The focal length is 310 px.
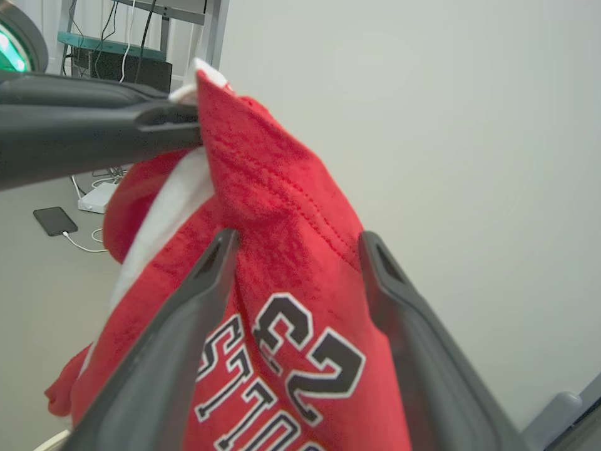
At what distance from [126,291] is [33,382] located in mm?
655

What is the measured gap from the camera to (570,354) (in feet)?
1.725

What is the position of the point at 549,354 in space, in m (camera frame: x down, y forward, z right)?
(0.237, 0.543, 0.459)

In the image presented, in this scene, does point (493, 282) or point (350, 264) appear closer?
point (350, 264)

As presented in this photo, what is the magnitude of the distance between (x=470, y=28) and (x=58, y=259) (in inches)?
41.69

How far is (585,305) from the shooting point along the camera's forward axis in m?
0.495

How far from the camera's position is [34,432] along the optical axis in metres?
0.471

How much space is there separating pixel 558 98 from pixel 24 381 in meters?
1.012

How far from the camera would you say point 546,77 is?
443 mm

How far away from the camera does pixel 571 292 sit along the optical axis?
50.0 cm

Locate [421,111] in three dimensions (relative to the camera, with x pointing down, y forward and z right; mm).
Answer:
(-204, 543, 216)

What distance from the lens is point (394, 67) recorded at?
1.786 ft

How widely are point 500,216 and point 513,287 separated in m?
0.135

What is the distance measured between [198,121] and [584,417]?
0.820 metres

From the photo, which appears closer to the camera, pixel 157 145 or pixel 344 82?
pixel 157 145

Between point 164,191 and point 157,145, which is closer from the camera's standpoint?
point 157,145

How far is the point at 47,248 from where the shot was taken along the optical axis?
32.38 inches

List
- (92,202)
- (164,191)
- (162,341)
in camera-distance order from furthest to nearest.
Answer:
(92,202)
(164,191)
(162,341)

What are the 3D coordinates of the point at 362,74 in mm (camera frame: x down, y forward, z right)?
(-286, 574, 118)

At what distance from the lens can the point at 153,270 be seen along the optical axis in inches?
4.25

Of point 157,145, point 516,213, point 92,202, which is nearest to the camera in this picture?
point 157,145

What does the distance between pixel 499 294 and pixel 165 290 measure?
62.3 centimetres

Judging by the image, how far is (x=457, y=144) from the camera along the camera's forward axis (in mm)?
529
